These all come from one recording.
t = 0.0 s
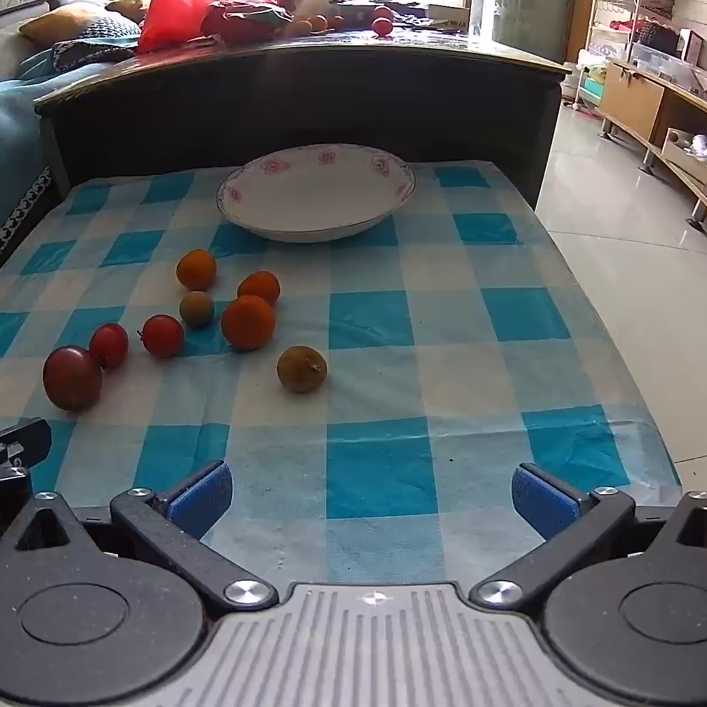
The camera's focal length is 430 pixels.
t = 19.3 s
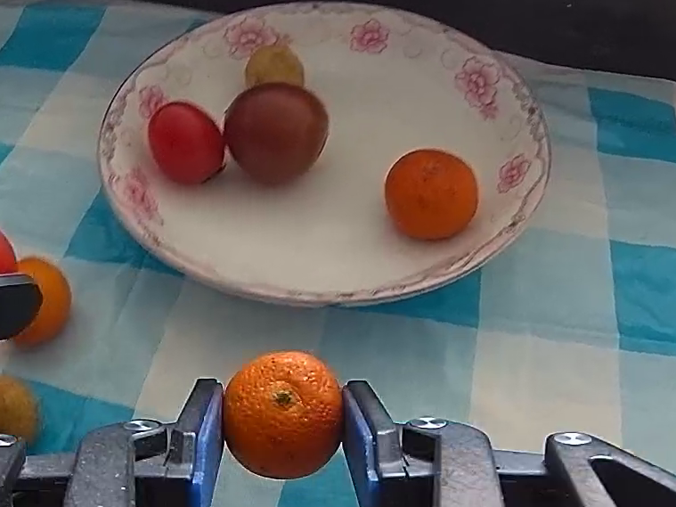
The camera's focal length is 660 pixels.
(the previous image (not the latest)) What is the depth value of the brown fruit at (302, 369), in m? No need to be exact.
About 0.24 m.
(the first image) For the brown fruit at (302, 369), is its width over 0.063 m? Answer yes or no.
No.
